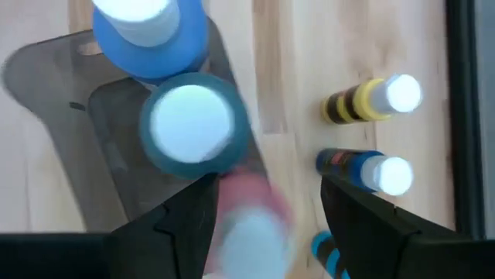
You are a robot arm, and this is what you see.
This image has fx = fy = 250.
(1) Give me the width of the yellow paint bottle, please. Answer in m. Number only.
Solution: 0.031
